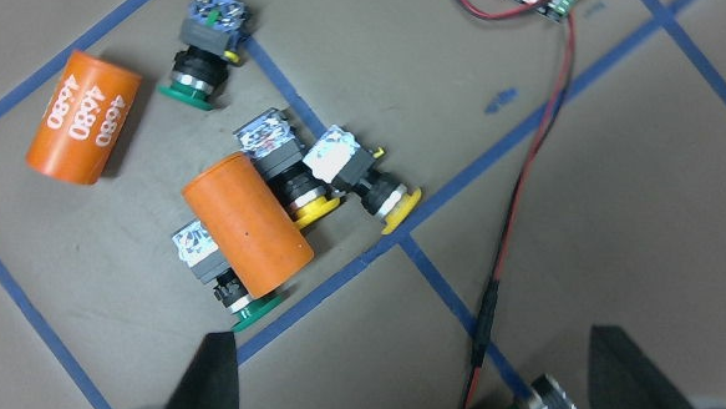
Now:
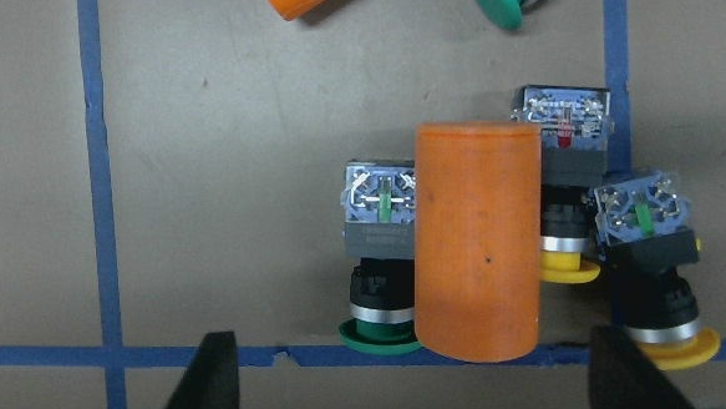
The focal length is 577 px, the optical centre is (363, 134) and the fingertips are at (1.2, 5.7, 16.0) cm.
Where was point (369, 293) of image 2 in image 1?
[232, 293]
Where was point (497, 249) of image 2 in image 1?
[248, 225]
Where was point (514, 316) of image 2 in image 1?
[280, 251]
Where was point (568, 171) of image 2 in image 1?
[283, 160]
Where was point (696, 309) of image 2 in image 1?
[395, 182]
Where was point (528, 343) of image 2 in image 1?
[300, 259]
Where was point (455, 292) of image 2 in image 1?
[245, 260]
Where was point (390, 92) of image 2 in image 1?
[180, 182]
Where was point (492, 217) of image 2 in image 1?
[236, 211]
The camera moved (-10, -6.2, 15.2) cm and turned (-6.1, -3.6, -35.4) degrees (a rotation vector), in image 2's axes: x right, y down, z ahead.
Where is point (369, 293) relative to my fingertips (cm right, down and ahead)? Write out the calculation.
Same point in image 1: (232, 293)
Lens distortion: small
Corrected for the turn = (232, 293) rotated by (6.1, 3.6, 35.4) degrees = (222, 140)
Shift in y = 140 - 293 = -153 px
Pixels from centre = 140 - 134 = 6 px
Depth = (focal length * move down - pixels from centre * move ahead) / shift = (577 * (-6.2) - 6 * 15.2) / (-153) = (-3577.4 - 91.2) / (-153) = -3668.6 / (-153) = 24.0 cm
Right of the camera = (x - centre x) * depth / focal length = (369 - 363) * 24.0 / 577 = 0.2 cm
Down from the camera = (y - centre y) * depth / focal length = (293 - 134) * 24.0 / 577 = 6.6 cm
Offset = (right, down, depth) - fingertips = (0.2, 6.6, 24.0) - (1.2, 5.7, 16.0) = (-1.0, 0.9, 8.0) cm
Would closing now pinch that exact spot? no
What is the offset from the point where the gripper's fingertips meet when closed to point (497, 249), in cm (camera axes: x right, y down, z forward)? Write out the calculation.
Same point in image 1: (248, 225)
Lens distortion: small
Corrected for the turn = (248, 225) rotated by (6.1, 3.6, 35.4) degrees = (271, 95)
Shift in x = 271 - 497 = -226 px
Pixels from centre = 271 - 363 = -92 px
Depth = (focal length * move right - pixels from centre * move ahead) / shift = (577 * (-10) - (-92) * 15.2) / (-226) = (-5770 - (-1398.4)) / (-226) = -4371.6 / (-226) = 19.3 cm
Right of the camera = (x - centre x) * depth / focal length = (497 - 363) * 19.3 / 577 = 4.5 cm
Down from the camera = (y - centre y) * depth / focal length = (249 - 134) * 19.3 / 577 = 3.8 cm
Offset = (right, down, depth) - fingertips = (4.5, 3.8, 19.3) - (1.2, 5.7, 16.0) = (3.3, -1.9, 3.3) cm
Would closing now pinch that exact spot? no
